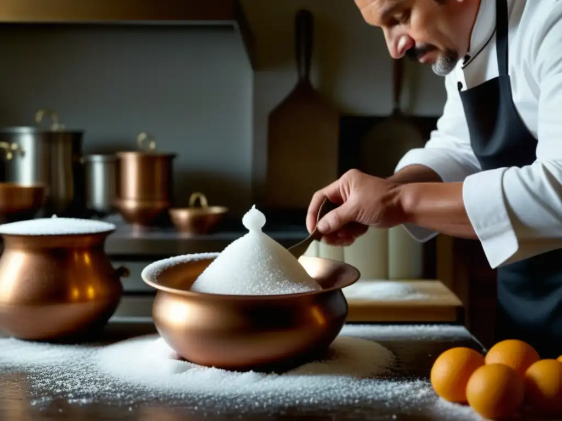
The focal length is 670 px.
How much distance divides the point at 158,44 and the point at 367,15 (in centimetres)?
160

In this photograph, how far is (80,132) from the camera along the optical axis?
2.38 m

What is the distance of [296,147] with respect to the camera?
8.58ft

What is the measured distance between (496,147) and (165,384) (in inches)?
31.5

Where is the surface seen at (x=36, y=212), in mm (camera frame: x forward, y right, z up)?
(2207, -806, -8)

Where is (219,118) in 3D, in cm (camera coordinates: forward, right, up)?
(267, -24, 37)

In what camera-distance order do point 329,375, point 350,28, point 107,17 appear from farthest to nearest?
point 350,28, point 107,17, point 329,375

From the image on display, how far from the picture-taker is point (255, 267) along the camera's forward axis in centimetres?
90

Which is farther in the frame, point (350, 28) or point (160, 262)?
point (350, 28)

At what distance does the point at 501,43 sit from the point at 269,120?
147 centimetres

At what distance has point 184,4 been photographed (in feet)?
6.93

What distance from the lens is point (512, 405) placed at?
720 millimetres

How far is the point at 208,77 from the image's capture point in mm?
2652

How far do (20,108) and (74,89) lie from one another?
0.79 ft

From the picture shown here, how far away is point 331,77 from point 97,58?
3.05 feet

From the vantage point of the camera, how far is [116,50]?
8.71ft

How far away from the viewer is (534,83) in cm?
116

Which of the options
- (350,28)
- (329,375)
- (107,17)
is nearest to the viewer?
(329,375)

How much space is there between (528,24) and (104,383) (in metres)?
0.88

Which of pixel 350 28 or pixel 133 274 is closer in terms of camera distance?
pixel 133 274

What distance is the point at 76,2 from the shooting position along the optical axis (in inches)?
83.8

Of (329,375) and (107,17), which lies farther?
(107,17)

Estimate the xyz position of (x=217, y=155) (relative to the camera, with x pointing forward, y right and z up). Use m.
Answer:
(2.68, -0.26, 0.22)
